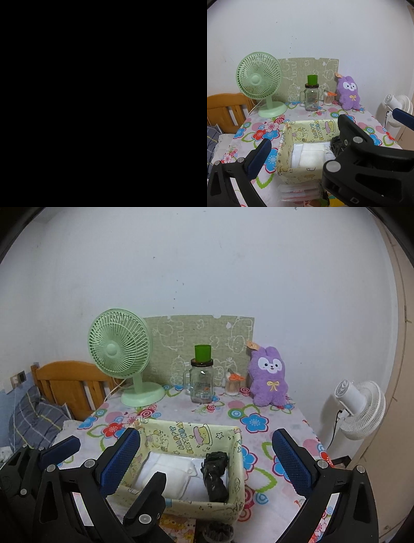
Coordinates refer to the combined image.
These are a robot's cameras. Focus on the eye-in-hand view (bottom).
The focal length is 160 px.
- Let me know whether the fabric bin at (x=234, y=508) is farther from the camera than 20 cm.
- No
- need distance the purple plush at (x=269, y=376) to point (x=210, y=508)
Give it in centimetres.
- 45 cm
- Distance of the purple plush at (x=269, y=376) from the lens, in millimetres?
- 497 mm
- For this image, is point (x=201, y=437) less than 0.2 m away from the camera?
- No
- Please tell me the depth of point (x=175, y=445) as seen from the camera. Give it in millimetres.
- 291 mm
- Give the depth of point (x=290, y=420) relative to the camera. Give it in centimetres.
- 43 cm
